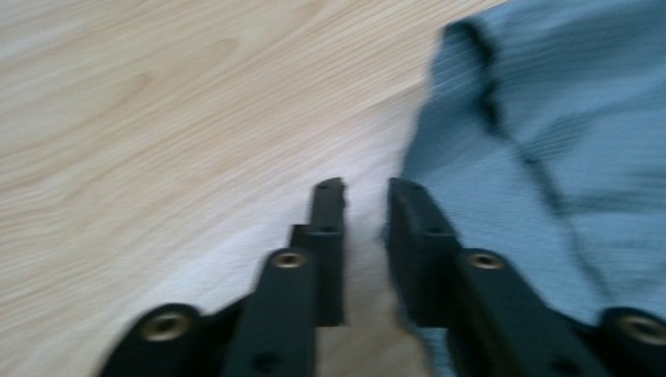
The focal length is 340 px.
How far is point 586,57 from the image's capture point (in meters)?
0.120

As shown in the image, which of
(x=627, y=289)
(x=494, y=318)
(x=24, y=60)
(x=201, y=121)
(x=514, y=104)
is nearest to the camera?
(x=494, y=318)

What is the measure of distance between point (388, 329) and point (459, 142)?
0.062 metres

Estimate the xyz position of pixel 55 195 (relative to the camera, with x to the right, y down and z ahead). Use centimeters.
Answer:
(-10.6, 0.3, 12.9)

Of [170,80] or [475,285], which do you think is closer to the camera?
[475,285]

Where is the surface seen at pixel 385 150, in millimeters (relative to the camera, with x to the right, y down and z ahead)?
(20, -15, 129)

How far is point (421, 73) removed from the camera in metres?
0.146

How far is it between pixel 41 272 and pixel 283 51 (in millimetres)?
127

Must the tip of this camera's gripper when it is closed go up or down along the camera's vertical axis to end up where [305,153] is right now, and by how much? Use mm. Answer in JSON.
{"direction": "up", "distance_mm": 21}

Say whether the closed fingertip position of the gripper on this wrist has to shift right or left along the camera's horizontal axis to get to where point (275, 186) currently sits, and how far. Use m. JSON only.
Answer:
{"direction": "left", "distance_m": 0.031}

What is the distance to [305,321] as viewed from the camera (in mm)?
55

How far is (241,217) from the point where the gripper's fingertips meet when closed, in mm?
43

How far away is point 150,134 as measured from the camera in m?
0.140

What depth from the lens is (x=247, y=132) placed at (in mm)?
137

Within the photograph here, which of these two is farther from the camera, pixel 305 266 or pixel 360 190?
pixel 360 190

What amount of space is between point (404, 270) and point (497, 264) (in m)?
0.021

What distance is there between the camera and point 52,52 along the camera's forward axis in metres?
0.167

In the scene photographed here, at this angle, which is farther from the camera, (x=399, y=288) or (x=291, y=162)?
(x=291, y=162)

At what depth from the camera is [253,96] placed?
14.6 cm

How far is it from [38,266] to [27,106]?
0.081 metres

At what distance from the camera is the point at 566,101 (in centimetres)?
11.5

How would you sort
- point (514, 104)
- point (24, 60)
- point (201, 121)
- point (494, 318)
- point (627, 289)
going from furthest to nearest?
point (24, 60) → point (201, 121) → point (514, 104) → point (627, 289) → point (494, 318)

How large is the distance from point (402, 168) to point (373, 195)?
1.4 centimetres

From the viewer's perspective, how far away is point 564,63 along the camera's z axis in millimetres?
118

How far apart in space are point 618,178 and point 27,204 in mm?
199

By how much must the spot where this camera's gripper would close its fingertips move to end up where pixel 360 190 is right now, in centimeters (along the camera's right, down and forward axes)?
(0.0, -0.7, 0.8)

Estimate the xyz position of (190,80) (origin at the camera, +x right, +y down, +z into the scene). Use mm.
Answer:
(-64, -48, 152)
